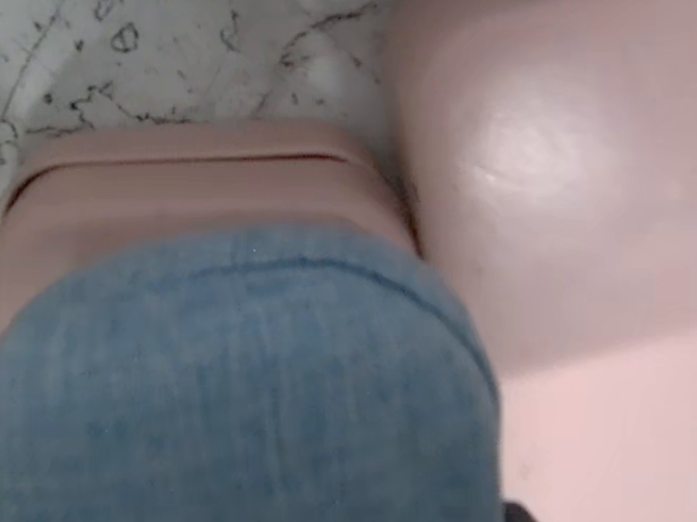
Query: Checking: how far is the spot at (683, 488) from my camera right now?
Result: about 131 millimetres
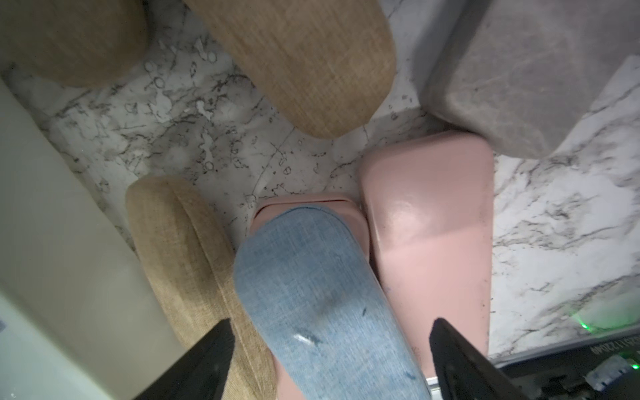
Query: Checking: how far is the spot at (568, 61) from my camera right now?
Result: about 88 millimetres
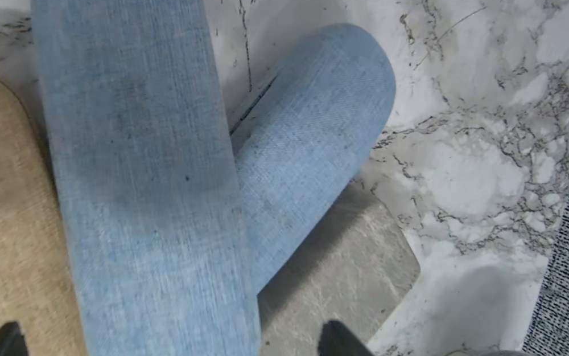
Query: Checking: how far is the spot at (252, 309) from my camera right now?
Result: about 134 millimetres
